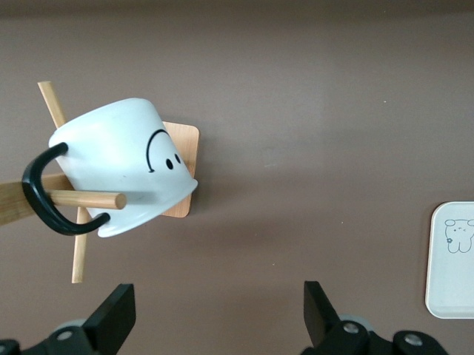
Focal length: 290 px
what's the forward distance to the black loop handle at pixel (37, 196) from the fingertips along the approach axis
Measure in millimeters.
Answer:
Approx. 22 millimeters.
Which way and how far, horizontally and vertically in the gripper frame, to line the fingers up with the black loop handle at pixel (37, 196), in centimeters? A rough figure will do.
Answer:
Left 12 centimeters, up 5 centimeters.
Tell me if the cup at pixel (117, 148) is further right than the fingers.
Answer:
Nope.
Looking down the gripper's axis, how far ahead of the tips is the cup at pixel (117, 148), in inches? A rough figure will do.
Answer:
Approx. 2 inches.
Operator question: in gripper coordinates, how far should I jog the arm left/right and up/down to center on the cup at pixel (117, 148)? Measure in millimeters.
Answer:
Left 81 millimeters, up 82 millimeters.
